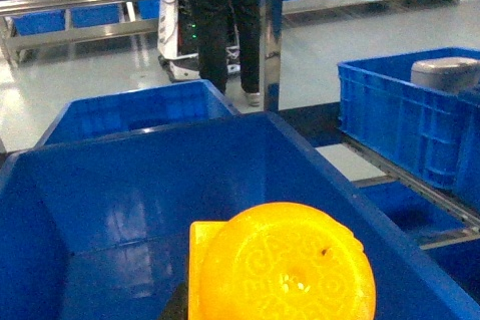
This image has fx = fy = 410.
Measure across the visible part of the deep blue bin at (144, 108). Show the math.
True size: about 32.5 cm
Edge pixels: (52, 124), (223, 96)
Size in the image = sqrt((223 - 52)^2 + (124 - 96)^2) = 173 px
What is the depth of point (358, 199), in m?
0.35
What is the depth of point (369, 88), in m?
0.86
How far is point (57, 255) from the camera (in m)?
0.56
